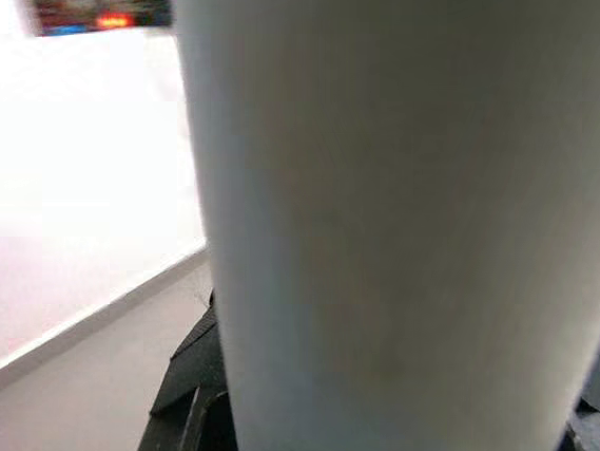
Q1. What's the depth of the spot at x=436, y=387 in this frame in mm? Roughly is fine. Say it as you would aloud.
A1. fifty-one millimetres

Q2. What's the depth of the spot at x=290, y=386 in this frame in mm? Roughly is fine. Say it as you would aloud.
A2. fifty-six millimetres

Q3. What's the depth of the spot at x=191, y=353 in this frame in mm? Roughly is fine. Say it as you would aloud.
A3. seventy-three millimetres

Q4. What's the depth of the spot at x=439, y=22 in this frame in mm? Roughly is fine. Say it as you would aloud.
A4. thirty-six millimetres

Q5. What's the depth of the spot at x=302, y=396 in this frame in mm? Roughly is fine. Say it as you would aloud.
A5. fifty-six millimetres

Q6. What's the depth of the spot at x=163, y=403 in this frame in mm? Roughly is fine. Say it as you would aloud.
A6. sixty-four millimetres

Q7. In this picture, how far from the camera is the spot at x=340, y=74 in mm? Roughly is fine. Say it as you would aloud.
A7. thirty-eight millimetres

